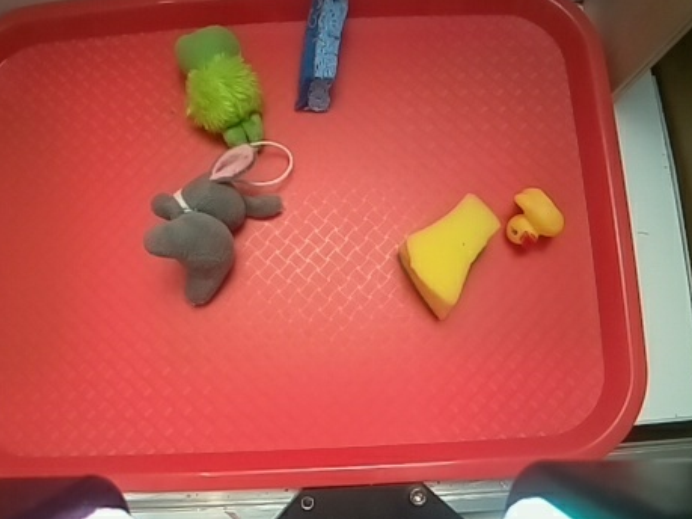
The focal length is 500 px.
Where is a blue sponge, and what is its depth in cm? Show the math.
Pixel: (321, 46)
Endpoints: (304, 45), (339, 51)
Apparent span = sqrt((339 - 304)^2 + (51 - 45)^2) = 36 px
Actual span: about 2.1 cm
Distance = focal length * actual span / apparent span = 500 * 2.1 / 36 = 29.2 cm
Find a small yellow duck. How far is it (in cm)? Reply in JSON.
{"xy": [535, 218], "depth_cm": 27.1}
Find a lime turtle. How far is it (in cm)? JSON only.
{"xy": [219, 85], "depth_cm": 27.1}
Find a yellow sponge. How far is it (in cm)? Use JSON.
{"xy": [448, 252], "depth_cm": 27.0}
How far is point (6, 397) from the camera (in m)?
0.29
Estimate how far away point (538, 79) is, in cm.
30.0
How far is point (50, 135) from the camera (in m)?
0.31
